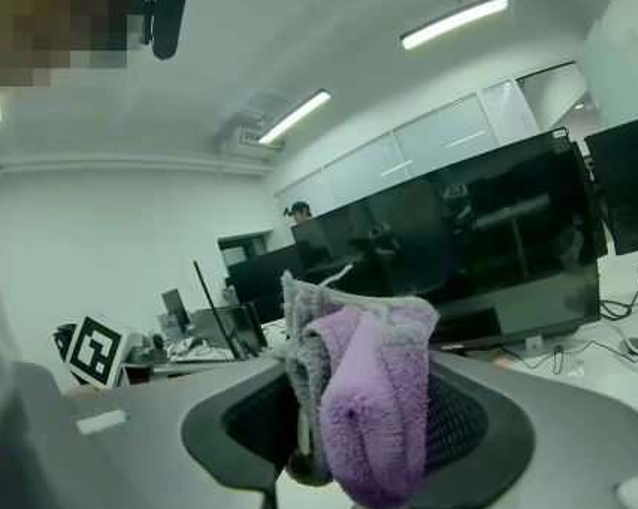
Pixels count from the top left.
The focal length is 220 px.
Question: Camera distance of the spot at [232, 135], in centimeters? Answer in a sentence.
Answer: The spot at [232, 135] has a depth from the camera of 349.9 centimeters.

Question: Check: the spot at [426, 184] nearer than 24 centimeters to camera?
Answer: no

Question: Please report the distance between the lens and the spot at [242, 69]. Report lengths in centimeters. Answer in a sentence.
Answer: The estimated depth of the spot at [242, 69] from the camera is 232.4 centimeters.

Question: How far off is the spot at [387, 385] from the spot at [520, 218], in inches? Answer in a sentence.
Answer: Measured point to point, the spot at [520, 218] and the spot at [387, 385] are 16.0 inches apart.

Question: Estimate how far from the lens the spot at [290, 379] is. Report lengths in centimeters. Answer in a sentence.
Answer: Seen from the camera, the spot at [290, 379] lies at a depth of 9.3 centimeters.

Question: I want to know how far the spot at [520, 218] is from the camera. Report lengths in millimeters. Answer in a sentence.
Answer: The camera is separated from the spot at [520, 218] by 295 millimeters.

